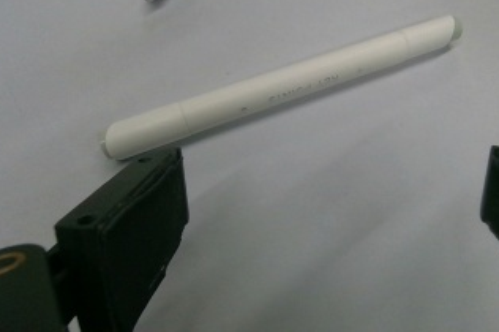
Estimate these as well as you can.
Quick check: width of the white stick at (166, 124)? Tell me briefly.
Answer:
About 0.012 m.
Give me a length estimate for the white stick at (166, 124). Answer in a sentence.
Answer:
It's 0.151 m long.
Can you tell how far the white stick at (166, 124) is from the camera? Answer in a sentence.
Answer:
Its depth is about 0.121 m.
